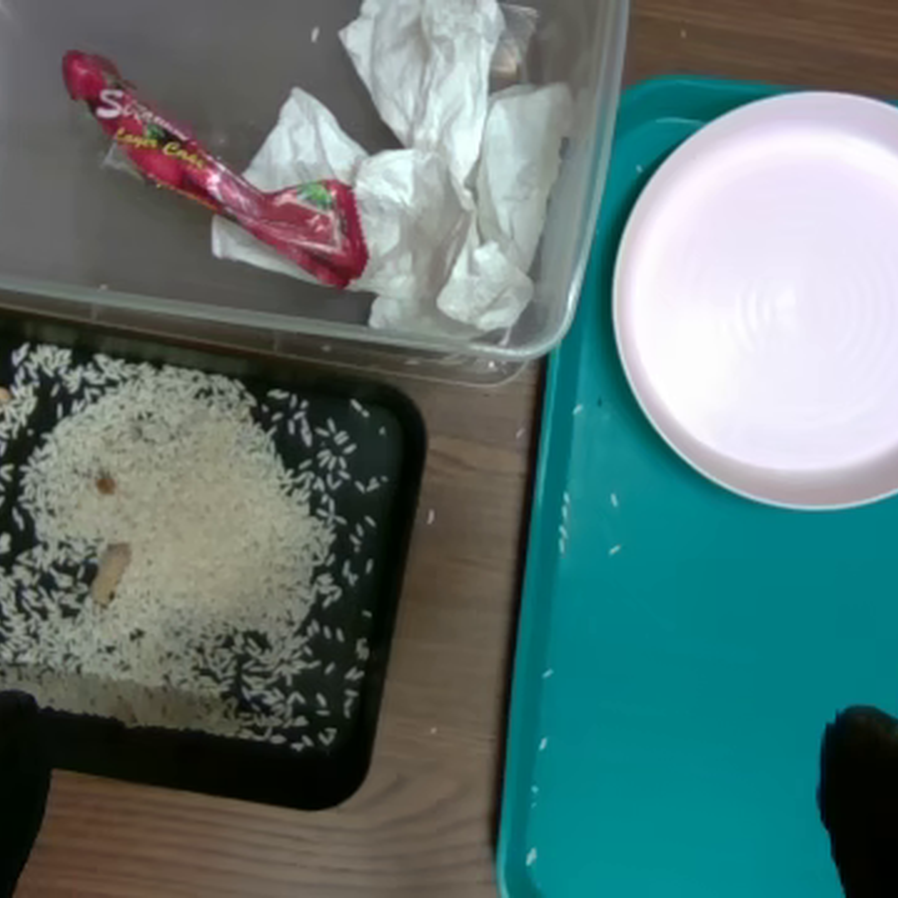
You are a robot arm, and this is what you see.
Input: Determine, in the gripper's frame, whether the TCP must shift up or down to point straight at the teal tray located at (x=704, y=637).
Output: down
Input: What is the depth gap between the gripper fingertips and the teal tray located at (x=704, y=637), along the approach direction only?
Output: approx. 23.7 cm
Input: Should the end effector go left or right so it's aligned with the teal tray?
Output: right
